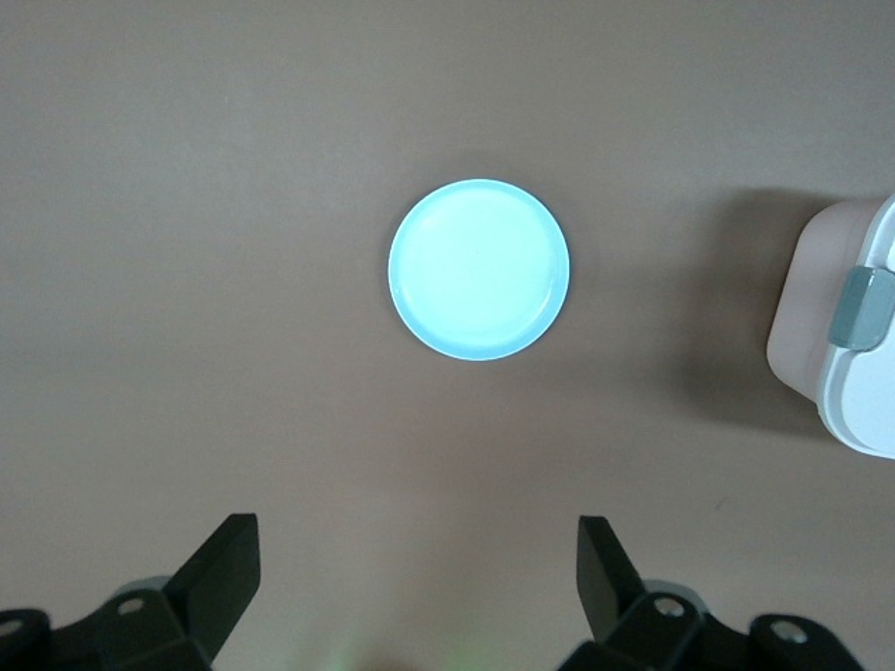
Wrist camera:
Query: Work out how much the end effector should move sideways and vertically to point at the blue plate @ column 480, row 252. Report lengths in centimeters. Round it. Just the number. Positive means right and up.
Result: 4, 12
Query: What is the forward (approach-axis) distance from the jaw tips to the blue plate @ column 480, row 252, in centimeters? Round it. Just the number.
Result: 41
